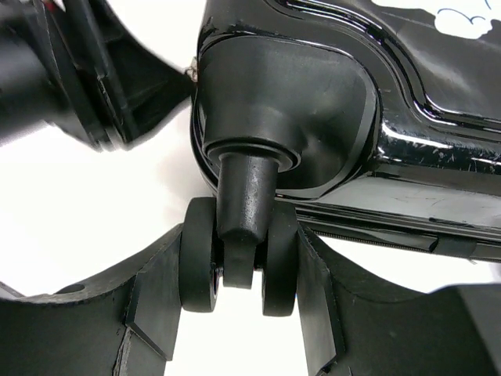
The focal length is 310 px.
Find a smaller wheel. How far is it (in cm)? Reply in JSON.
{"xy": [199, 274], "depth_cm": 12.2}
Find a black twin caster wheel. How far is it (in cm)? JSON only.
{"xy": [200, 252], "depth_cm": 12.4}
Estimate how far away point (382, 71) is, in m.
0.14
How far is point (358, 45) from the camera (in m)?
0.14
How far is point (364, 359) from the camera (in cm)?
6.2
